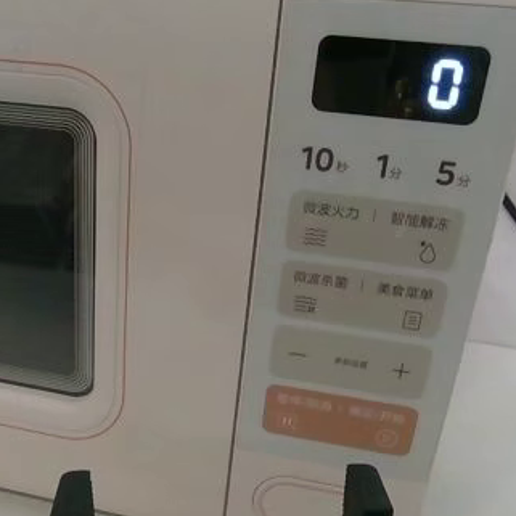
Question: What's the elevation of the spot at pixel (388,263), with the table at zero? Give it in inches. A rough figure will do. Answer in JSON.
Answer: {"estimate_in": 6}

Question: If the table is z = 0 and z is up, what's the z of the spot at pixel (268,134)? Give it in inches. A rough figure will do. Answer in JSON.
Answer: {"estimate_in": 8}

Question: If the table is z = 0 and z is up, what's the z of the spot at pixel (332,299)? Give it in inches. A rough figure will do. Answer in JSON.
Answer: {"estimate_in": 6}

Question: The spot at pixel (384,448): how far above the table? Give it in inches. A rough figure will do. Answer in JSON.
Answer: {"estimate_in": 3}

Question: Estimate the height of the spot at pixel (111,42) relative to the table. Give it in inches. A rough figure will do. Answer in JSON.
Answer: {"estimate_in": 9}

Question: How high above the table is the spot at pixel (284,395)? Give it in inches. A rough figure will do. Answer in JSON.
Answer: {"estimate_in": 4}

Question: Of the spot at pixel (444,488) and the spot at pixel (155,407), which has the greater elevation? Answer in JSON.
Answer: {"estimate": "spot at pixel (155,407)"}

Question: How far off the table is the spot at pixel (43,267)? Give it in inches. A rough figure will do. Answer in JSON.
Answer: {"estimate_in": 5}

